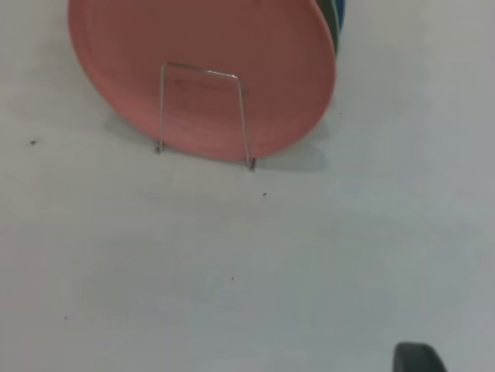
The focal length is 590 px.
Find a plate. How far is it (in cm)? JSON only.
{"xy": [117, 58], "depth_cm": 48.8}
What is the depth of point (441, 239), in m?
0.51
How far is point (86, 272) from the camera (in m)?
0.47
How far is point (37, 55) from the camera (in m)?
0.57
